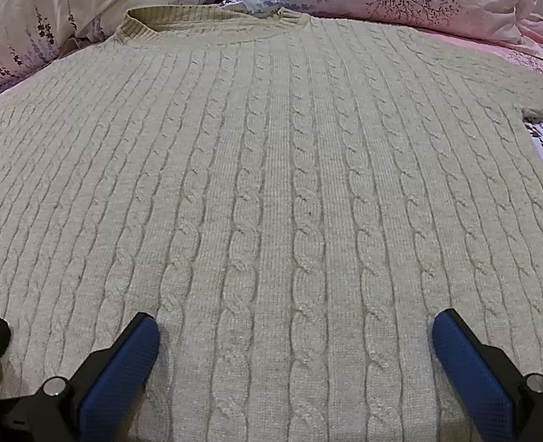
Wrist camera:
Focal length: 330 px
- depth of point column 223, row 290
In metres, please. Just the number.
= 0.126
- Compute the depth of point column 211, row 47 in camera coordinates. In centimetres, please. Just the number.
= 28.3
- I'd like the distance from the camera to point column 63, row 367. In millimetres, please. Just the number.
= 105
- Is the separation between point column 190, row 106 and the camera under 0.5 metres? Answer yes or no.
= yes
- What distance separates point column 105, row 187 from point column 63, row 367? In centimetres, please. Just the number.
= 9.8
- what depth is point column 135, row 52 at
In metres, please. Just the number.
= 0.297
